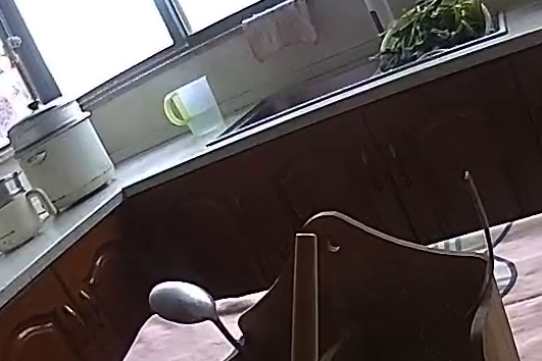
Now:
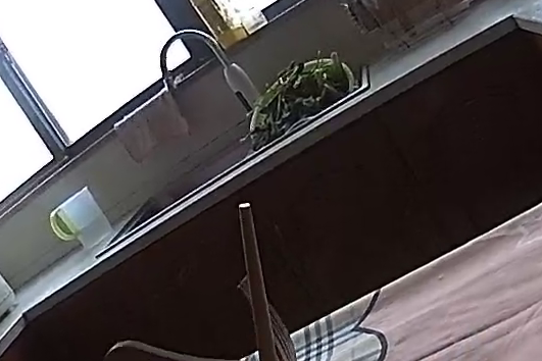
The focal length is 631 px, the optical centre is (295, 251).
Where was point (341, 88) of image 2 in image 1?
[477, 27]
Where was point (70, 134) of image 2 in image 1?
[194, 23]
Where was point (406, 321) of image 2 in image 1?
[537, 256]
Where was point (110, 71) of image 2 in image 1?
out of view
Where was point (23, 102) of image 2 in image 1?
out of view
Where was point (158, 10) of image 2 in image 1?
out of view
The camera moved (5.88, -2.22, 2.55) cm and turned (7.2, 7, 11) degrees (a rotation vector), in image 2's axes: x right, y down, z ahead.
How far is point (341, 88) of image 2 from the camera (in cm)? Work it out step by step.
Same point in image 1: (477, 27)
Lens distortion: too large to triangulate
Depth by eye ≈ 148.8 cm
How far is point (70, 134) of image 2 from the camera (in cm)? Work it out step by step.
Same point in image 1: (194, 23)
Lens distortion: too large to triangulate
Depth by eye ≈ 218.8 cm
